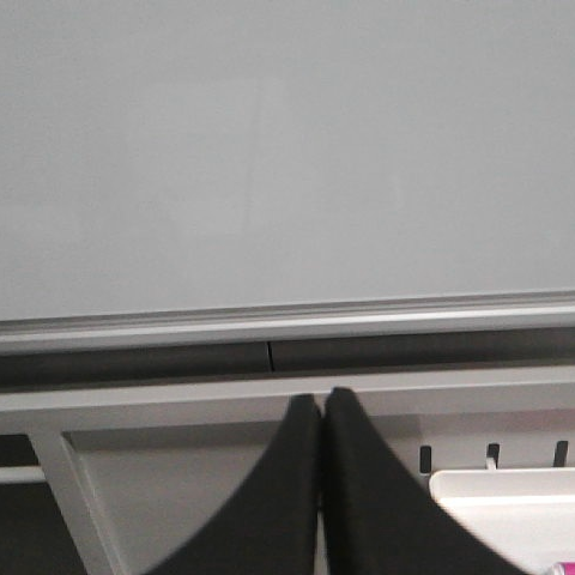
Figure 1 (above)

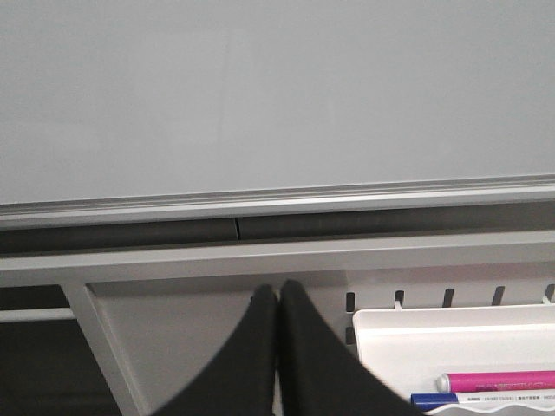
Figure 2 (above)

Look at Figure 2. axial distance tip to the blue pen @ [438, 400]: 14.1 cm.
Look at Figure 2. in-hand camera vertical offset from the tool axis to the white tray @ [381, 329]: Down by 16.2 cm.
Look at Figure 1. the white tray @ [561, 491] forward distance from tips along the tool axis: 19.6 cm.
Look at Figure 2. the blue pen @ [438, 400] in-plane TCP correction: Right by 11.6 cm and down by 17.7 cm.
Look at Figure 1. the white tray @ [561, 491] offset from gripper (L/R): Right by 14.8 cm.
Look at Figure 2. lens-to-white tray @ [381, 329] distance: 36.6 cm.
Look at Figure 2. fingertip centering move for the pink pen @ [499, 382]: Right by 16.7 cm and down by 17.3 cm.
